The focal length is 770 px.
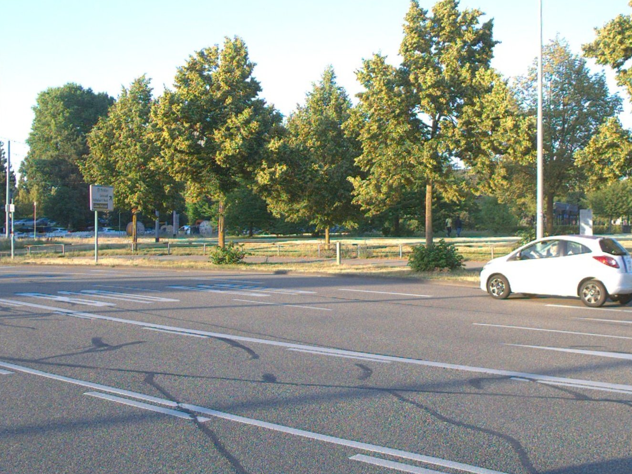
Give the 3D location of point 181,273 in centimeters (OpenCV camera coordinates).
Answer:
(-508, 129, 2896)

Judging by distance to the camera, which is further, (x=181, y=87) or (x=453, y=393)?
(x=181, y=87)

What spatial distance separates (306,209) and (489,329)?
2720 cm

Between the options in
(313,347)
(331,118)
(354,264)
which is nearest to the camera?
(313,347)

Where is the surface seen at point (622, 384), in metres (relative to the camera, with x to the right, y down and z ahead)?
(3.16, 1.45, 8.13)

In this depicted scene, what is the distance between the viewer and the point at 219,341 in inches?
415

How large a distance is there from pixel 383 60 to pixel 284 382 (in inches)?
740

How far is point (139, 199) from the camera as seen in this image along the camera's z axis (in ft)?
143

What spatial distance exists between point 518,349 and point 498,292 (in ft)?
33.9

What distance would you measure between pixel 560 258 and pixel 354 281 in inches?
305

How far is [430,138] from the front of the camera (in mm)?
27422

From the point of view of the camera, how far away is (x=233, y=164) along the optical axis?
31726 millimetres

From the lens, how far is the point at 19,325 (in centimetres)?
1192

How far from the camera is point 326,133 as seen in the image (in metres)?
38.6

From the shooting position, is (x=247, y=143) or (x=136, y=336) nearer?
(x=136, y=336)

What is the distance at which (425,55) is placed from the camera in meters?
28.3

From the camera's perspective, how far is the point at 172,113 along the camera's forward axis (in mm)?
30925

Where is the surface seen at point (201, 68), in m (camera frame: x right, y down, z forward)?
(-4.97, -6.98, 33.15)

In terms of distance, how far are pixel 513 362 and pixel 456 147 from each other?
670 inches

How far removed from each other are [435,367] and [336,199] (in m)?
29.4

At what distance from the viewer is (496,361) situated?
9341 mm

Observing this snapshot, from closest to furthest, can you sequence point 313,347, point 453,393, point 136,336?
point 453,393, point 313,347, point 136,336

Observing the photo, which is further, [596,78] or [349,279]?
[596,78]
